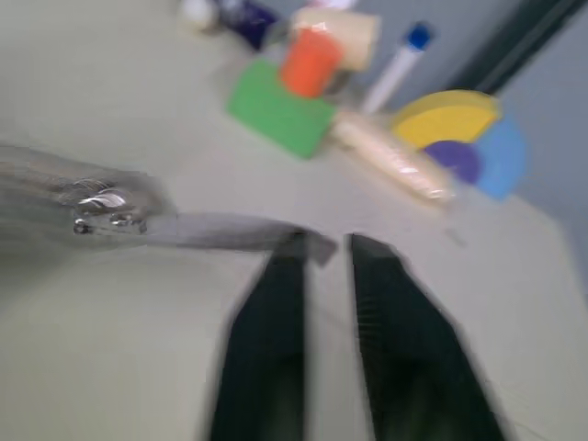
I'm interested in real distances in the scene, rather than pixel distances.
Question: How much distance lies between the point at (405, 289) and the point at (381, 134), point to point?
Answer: roughly 38.9cm

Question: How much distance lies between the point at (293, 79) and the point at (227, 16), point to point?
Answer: roughly 17.9cm

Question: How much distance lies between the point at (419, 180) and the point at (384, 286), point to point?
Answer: roughly 39.5cm

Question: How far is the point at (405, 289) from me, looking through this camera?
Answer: Depth: 7.1cm.

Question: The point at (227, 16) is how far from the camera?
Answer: I'd estimate 47.7cm.

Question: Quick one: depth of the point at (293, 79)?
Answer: The camera is 37.8cm from the point at (293, 79).

